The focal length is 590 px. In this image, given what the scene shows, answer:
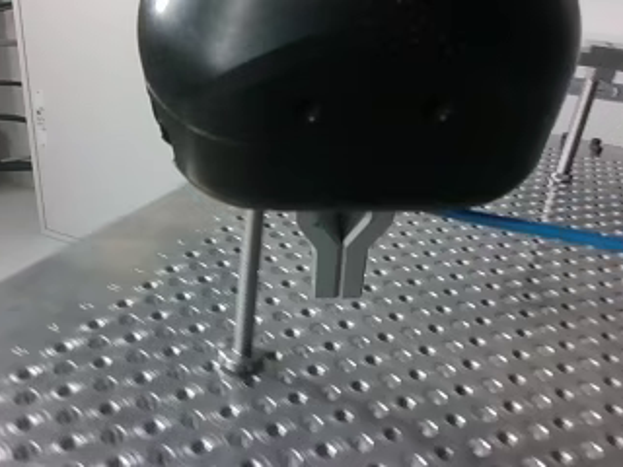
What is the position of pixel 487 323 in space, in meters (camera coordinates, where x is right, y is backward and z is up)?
(0.090, -0.307, -0.047)

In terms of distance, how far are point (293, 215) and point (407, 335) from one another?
0.457ft

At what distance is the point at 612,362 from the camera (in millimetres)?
286

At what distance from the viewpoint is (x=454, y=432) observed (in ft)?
0.76

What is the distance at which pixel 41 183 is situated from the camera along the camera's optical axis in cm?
168.2

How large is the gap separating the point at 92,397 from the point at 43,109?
5.039 feet

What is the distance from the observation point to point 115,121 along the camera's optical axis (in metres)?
1.50

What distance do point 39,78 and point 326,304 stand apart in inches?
58.59

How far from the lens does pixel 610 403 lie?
259 mm

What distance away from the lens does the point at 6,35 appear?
5.796 ft

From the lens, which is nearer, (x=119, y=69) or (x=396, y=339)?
(x=396, y=339)

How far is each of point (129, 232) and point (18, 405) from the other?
150 millimetres

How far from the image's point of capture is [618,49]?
1.489 ft

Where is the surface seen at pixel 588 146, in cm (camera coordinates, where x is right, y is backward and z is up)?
(29.1, -63.8, 9.1)

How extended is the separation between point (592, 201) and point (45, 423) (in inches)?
17.23

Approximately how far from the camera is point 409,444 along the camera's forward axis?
222 millimetres

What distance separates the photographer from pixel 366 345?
279 mm

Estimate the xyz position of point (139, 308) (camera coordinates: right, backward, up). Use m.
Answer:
(-0.083, -0.282, -0.036)

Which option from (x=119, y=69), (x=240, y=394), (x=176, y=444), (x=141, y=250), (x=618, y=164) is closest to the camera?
(x=176, y=444)

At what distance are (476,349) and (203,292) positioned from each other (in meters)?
0.14

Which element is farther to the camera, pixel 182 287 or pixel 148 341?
pixel 182 287

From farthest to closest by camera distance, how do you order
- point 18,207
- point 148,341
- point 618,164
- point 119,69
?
point 18,207 → point 119,69 → point 618,164 → point 148,341
